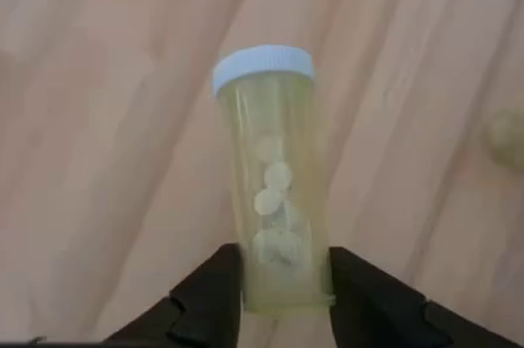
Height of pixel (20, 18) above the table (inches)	0.0
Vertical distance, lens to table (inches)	5.3
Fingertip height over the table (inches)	0.9
